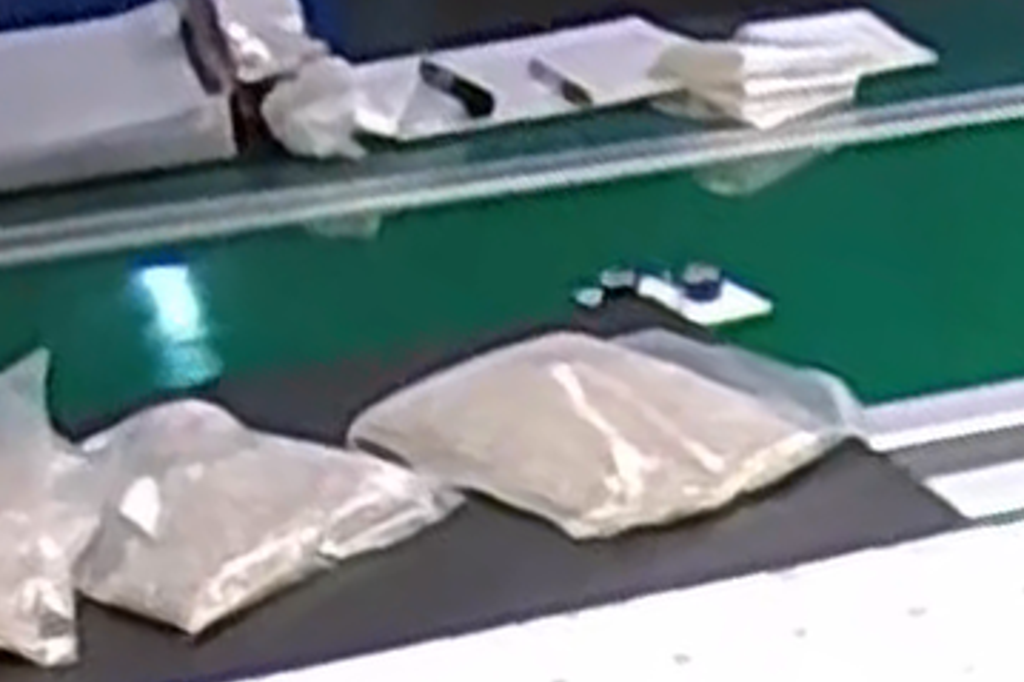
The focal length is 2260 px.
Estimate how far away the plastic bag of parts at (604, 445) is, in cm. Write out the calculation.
Edge pixels: (348, 442), (859, 426)
True size ≈ 22.6 cm
Apparent size = √((859 - 348)² + (442 - 426)²) = 511 px
Depth = focal length × true size / apparent size = 2260 × 22.6 / 511 = 100.0 cm
